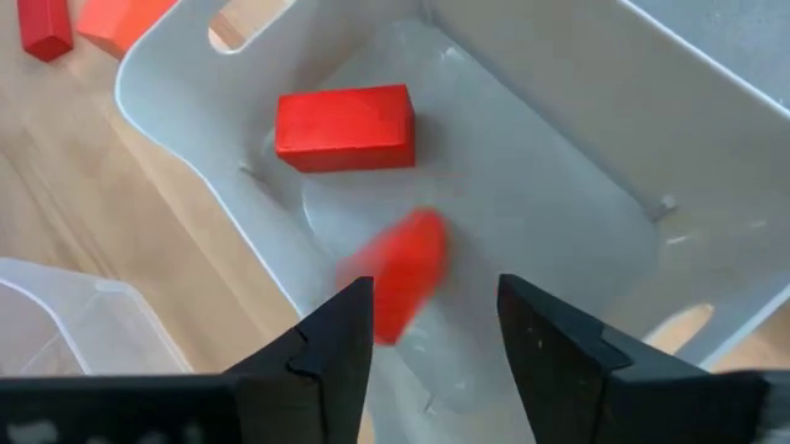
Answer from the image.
### Work out how far left or right the red block is from the claw. (Unit: inches) Use signs: + is left.
+0.5

### Moving forward 1.3 in along where it's aimed, does the hand stay short of the red block? Yes or no?
yes

